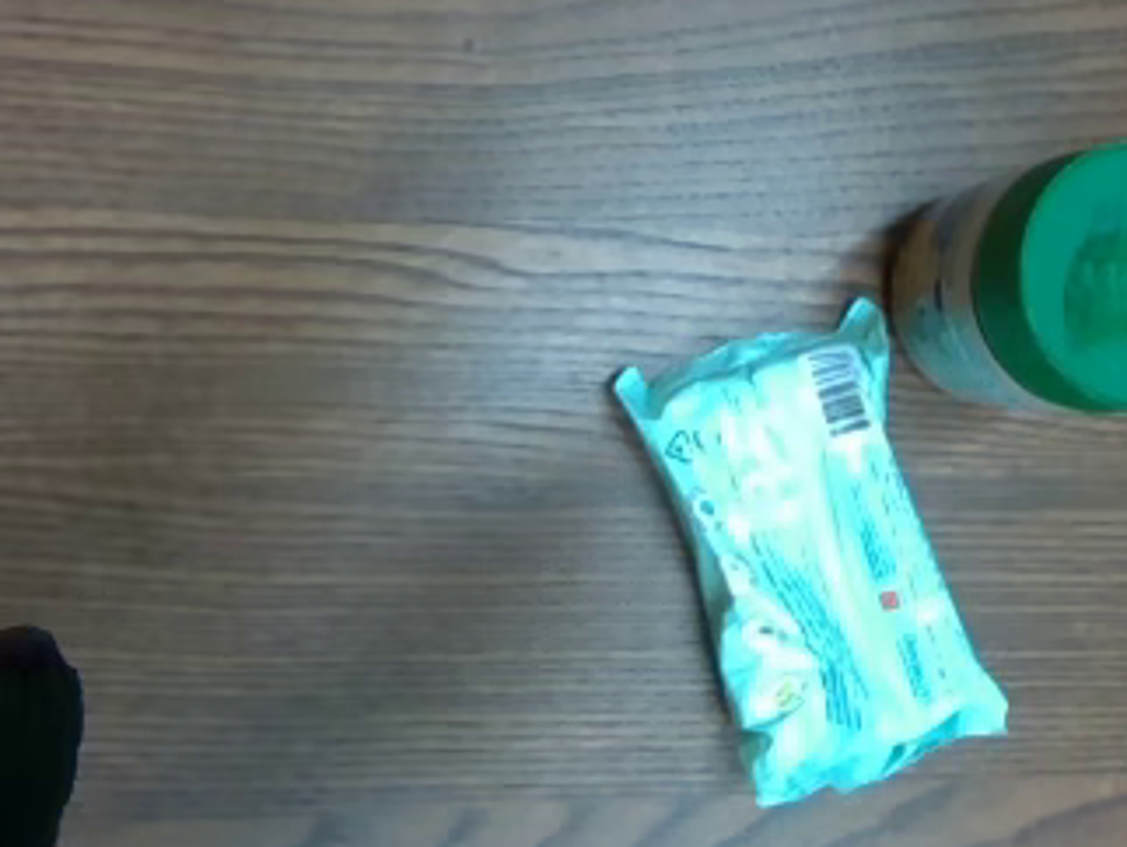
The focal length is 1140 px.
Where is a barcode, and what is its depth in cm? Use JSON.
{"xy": [831, 362], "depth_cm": 32.0}
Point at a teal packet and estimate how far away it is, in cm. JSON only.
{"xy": [855, 677], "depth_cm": 30.9}
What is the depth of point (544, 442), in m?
0.325
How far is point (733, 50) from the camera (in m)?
0.343
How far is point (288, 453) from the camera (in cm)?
31.2
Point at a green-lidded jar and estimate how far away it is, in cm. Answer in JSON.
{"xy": [1079, 271], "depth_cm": 26.7}
